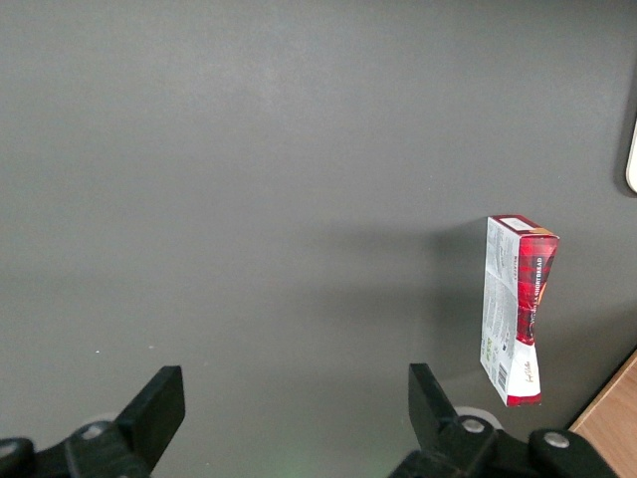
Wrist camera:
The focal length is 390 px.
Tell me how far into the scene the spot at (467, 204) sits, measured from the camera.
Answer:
~49.1 cm
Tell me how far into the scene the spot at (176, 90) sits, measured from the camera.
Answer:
~46.5 cm
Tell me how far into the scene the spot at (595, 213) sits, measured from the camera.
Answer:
~48.8 cm
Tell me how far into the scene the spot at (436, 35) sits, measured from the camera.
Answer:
~43.9 cm
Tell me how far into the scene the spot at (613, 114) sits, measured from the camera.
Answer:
~45.5 cm
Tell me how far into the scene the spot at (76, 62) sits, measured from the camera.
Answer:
~46.1 cm
